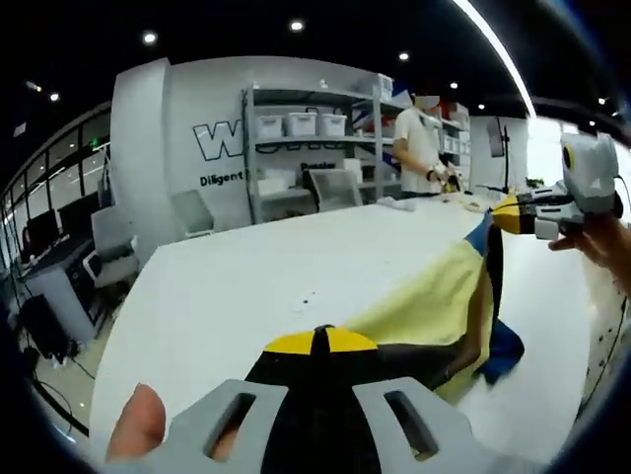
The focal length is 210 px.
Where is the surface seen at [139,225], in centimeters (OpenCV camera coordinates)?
(-192.0, -11.9, 161.1)

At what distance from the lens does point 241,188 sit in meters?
2.339

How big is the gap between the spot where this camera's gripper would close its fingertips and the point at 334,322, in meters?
0.247

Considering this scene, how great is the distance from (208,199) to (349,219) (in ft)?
6.374

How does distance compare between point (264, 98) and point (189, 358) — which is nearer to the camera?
point (189, 358)

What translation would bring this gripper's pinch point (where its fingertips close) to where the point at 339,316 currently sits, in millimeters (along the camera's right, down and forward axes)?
(38, 95, 239)

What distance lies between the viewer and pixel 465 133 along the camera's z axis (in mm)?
3557

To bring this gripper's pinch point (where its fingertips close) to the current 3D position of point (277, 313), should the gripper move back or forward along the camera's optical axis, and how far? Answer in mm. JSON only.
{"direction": "forward", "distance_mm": 251}

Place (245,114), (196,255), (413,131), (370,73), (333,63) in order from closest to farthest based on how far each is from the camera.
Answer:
(196,255), (413,131), (245,114), (333,63), (370,73)

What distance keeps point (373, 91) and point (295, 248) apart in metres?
2.445

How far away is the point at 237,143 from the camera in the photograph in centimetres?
216.1

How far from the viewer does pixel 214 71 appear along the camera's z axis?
169.9cm

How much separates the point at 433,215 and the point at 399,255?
51.6 cm

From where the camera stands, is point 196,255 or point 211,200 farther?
point 211,200

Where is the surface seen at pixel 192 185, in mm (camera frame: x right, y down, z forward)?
(-1464, -593, 2043)

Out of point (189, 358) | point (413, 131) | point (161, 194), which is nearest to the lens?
point (189, 358)

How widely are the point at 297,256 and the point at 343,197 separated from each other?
103.5 centimetres

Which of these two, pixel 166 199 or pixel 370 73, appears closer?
pixel 166 199

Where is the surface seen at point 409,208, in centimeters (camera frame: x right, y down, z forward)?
(46.9, -14.6, 102.4)

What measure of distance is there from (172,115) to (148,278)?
7.402ft

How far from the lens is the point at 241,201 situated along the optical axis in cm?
238.2

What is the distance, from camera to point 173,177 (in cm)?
188.9

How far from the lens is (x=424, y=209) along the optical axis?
3.435ft

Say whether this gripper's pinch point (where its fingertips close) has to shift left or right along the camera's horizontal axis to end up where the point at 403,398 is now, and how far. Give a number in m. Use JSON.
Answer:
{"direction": "right", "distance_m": 0.031}

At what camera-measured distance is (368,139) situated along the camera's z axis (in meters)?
2.192

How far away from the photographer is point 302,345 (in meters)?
0.089

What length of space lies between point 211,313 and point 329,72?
3.275 m
